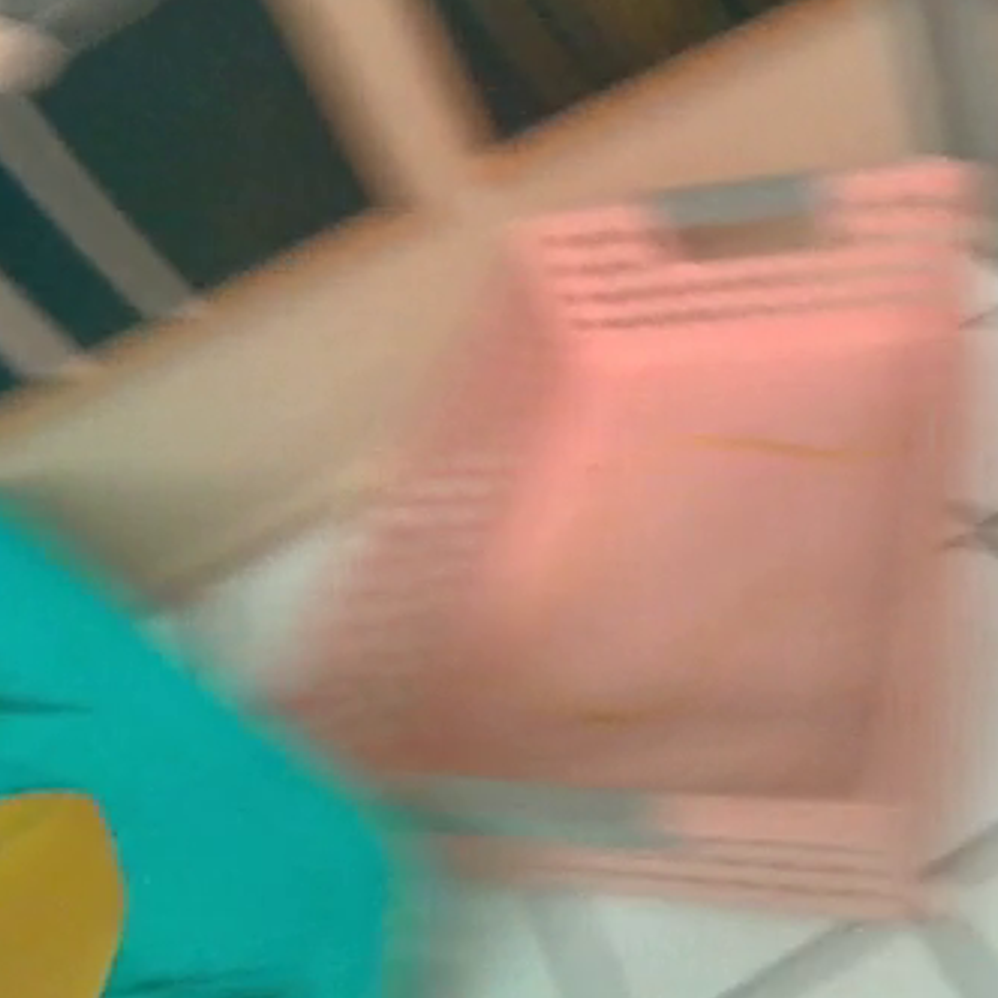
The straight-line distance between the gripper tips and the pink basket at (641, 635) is 0.356 metres.
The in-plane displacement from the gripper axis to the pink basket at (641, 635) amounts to 0.014 metres to the left and 0.200 metres down.
